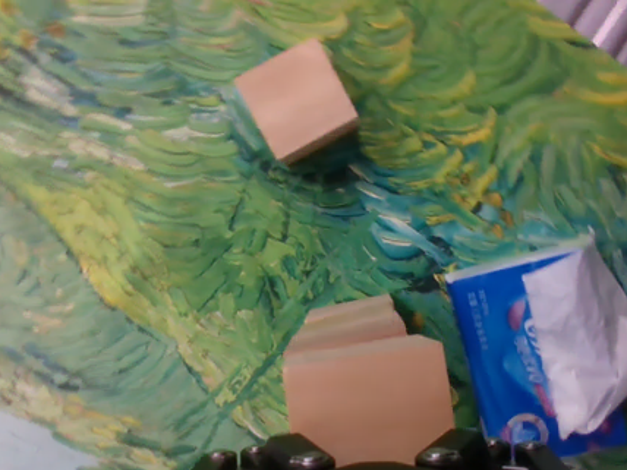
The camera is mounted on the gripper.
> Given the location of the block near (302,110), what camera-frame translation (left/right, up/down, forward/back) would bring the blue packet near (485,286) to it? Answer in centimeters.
Left by 12 centimetres; up by 12 centimetres; back by 2 centimetres
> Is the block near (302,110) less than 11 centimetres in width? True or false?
True
